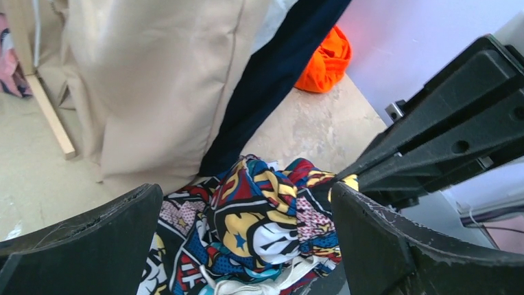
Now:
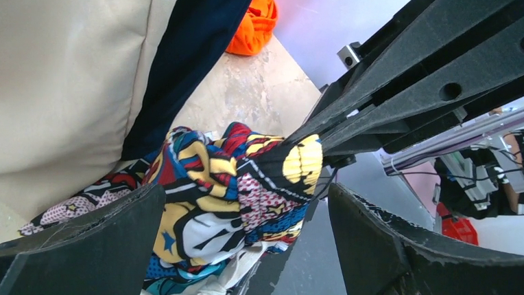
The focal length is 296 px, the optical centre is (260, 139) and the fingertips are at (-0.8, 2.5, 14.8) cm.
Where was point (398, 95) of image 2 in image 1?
[417, 148]
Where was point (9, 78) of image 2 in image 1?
[132, 105]
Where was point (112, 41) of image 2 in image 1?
[203, 86]
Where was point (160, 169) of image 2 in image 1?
[236, 187]
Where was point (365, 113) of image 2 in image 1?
[392, 161]
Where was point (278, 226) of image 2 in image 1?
[325, 242]
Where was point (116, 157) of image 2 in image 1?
[195, 171]
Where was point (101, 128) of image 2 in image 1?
[188, 146]
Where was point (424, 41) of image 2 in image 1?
[438, 109]
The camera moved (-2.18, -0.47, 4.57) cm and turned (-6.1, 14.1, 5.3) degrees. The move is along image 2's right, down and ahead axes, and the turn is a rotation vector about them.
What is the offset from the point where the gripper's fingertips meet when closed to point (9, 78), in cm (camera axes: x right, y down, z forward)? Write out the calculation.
Same point in image 1: (132, 105)
Lens distortion: small, but there's too little parallax to triangulate reliably
Estimated depth ≈ 21.4 cm
Right of the camera ≈ -18.4 cm
Down from the camera ≈ -4.5 cm
Offset = (right, down, depth) - fingertips = (-18.4, -4.5, 21.4) - (-0.8, 2.5, 14.8) = (-17.6, -7.0, 6.6) cm
Would closing now pinch that exact spot? no
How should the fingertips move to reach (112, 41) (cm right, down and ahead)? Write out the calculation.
Same point in image 1: (203, 86)
Lens distortion: small, but there's too little parallax to triangulate reliably
Estimated depth ≈ 14.8 cm
Right of the camera = (x - centre x) · depth / focal length = (112 - 260) · 14.8 / 296 = -7.4 cm
Down from the camera = (y - centre y) · depth / focal length = (41 - 139) · 14.8 / 296 = -4.9 cm
Offset = (right, down, depth) - fingertips = (-7.4, -4.9, 14.8) - (-0.8, 2.5, 14.8) = (-6.6, -7.4, 0.0) cm
Would closing now pinch that exact spot? no
